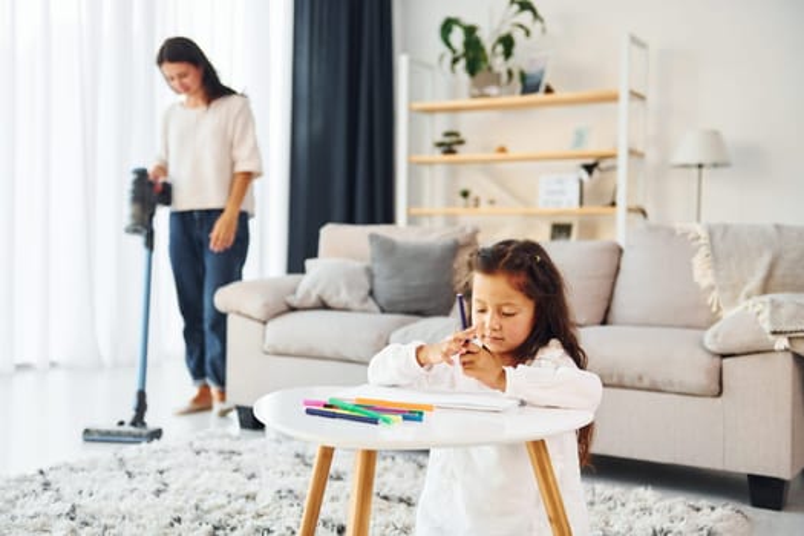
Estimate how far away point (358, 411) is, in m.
1.475
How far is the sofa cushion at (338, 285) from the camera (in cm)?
346.1
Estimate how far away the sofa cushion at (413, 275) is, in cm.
344.9
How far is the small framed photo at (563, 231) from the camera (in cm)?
530.5
